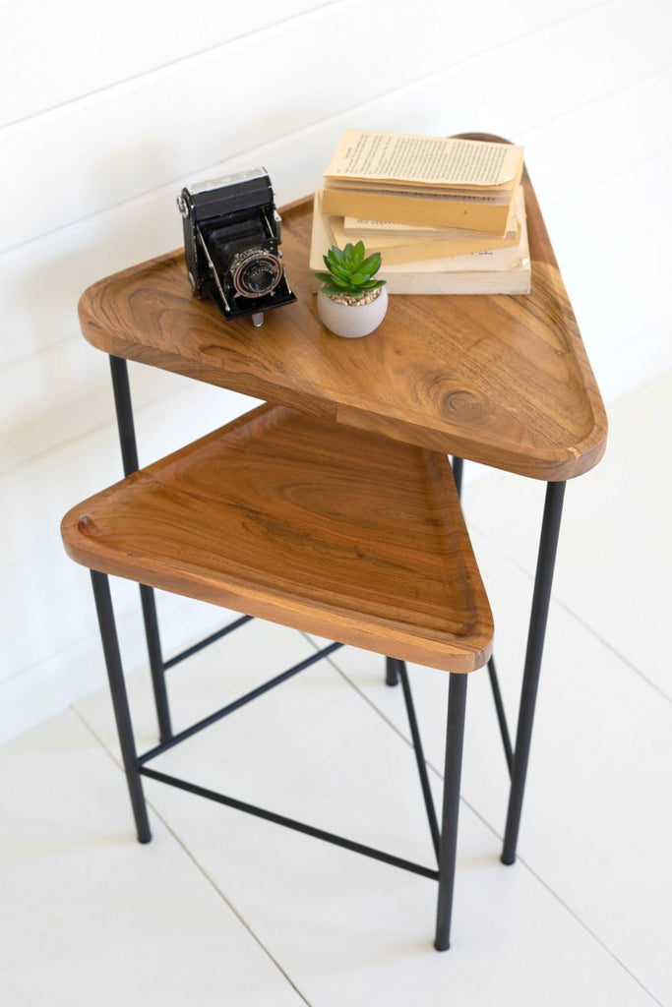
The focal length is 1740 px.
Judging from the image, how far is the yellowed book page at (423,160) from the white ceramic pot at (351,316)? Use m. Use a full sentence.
Measured in 3D, the distance from the yellowed book page at (423,160) to the white ceramic pot at (351,316) is 0.17 metres.

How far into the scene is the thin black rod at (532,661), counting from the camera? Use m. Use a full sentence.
The picture puts the thin black rod at (532,661) at a depth of 1.64 metres.

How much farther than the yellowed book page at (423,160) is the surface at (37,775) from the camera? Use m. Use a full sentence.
Relative to the yellowed book page at (423,160), the surface at (37,775) is further back by 0.34 metres.

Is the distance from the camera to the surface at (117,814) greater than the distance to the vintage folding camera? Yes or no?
yes

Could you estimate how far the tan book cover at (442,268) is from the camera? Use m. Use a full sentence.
Seen from the camera, the tan book cover at (442,268) lies at a depth of 1.62 metres.

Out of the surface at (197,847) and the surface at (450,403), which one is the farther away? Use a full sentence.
Of the two, the surface at (197,847) and the surface at (450,403), the farther is the surface at (197,847).

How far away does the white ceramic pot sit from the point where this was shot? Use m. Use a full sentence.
The range from the camera to the white ceramic pot is 1.57 metres.

